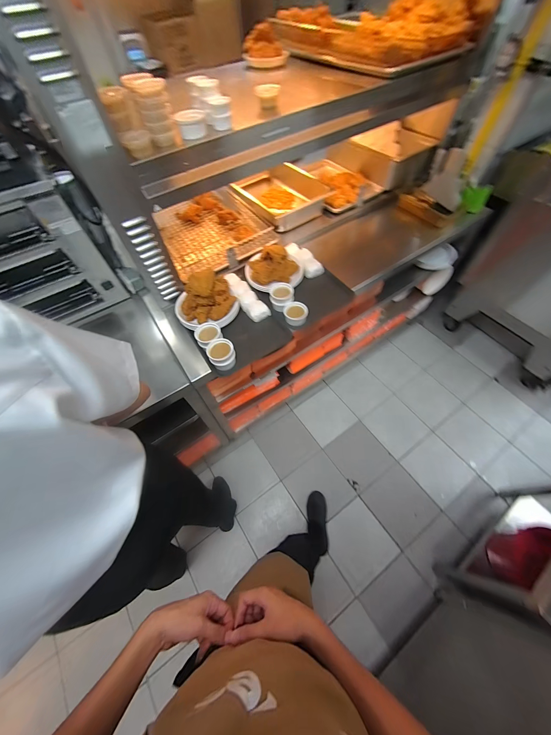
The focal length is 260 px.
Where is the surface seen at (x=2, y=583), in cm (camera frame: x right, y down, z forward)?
(-30.2, 24.0, 28.5)

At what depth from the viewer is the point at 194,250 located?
1.10 meters

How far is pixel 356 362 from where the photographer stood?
1677mm

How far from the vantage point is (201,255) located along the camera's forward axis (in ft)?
3.54

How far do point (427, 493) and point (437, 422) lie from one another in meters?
0.46

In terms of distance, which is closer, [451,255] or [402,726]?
[402,726]

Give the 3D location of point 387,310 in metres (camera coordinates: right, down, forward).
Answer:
(0.646, -0.325, 1.477)

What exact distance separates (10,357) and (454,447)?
1909 mm

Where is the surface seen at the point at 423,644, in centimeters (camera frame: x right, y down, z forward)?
(53.3, 99.6, 92.6)

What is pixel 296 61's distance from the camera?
1.03 metres

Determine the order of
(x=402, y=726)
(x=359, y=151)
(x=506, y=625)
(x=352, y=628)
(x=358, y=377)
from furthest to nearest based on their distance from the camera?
1. (x=358, y=377)
2. (x=359, y=151)
3. (x=352, y=628)
4. (x=506, y=625)
5. (x=402, y=726)

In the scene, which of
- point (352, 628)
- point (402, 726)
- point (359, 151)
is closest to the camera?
point (402, 726)

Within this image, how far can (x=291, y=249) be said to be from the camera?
1053 millimetres

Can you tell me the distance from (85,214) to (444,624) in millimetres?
2021

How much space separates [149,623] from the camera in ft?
1.25

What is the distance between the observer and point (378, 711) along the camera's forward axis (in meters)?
0.33

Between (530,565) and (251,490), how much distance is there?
1133 millimetres

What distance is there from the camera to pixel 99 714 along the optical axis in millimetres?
316

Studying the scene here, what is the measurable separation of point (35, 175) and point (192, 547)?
1497mm

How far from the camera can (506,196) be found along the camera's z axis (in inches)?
50.04

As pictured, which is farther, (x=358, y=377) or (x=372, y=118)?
(x=358, y=377)

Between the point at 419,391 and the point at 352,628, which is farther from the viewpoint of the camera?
the point at 419,391

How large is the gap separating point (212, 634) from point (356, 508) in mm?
1068
